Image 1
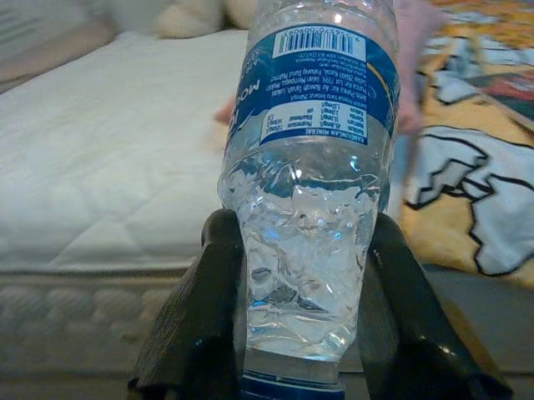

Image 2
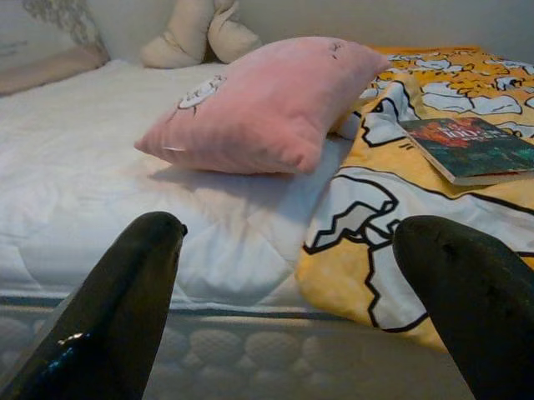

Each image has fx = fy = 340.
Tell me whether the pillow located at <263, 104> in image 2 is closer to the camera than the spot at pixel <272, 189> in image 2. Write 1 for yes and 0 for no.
1
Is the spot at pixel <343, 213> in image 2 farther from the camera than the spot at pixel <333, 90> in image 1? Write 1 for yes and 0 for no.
1
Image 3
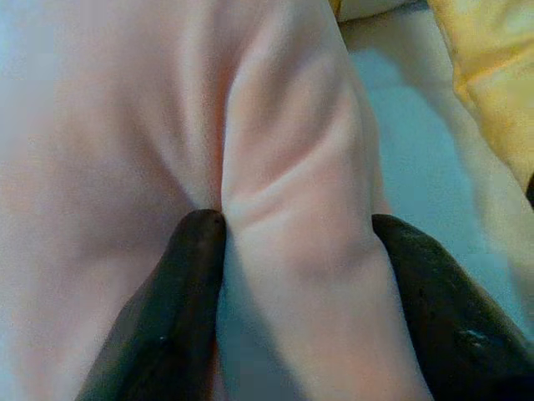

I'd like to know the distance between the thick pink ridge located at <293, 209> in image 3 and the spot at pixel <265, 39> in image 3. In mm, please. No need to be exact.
44
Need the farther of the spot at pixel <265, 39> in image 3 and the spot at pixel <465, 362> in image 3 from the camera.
spot at pixel <265, 39> in image 3
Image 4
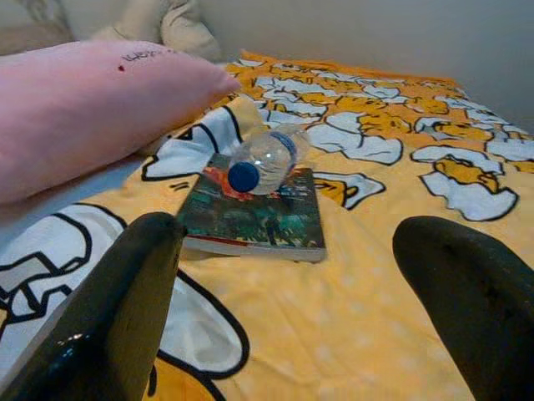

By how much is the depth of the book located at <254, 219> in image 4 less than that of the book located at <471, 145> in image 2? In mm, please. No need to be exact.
119
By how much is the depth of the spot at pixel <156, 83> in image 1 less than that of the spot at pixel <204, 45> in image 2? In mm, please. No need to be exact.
503
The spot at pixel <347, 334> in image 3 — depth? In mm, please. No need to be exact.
67
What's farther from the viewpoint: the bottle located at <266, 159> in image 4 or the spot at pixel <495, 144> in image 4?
spot at pixel <495, 144> in image 4
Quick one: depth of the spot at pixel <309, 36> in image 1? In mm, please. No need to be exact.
97
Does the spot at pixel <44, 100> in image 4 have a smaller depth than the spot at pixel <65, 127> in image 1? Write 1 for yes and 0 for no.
1
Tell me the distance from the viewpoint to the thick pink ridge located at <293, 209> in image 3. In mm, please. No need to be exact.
81
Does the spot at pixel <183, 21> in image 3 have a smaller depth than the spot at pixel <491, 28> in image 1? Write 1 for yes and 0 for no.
1
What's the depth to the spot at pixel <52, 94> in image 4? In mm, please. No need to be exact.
360
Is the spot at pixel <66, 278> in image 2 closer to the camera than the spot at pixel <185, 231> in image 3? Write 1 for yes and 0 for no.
0
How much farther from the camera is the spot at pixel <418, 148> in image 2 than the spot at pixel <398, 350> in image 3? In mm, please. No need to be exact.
399
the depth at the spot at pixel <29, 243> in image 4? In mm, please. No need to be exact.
320
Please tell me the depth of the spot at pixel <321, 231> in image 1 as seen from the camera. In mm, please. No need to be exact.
85
